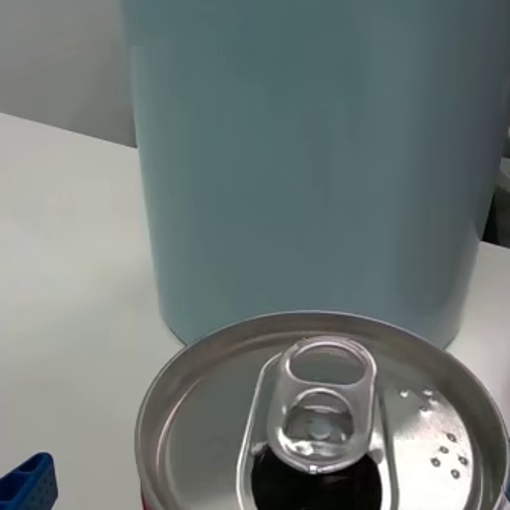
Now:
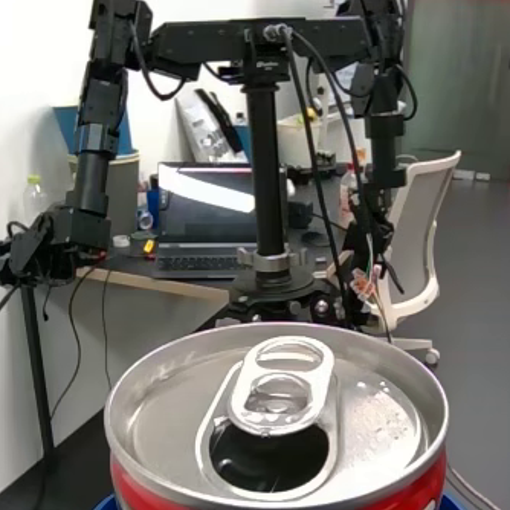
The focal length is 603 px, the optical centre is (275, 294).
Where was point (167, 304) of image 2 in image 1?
hidden
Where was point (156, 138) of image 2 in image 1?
out of view
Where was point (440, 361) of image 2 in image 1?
out of view
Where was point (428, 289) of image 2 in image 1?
out of view
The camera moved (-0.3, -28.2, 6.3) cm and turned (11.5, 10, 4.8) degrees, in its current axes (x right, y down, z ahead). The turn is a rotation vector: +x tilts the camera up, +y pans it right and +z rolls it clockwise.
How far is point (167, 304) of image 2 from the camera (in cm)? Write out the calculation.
Match in image 1: hidden, so can't triangulate
Depth ≈ 242.0 cm
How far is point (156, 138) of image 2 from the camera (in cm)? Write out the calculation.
Match in image 1: out of view, so can't triangulate
Depth ≈ 218.7 cm
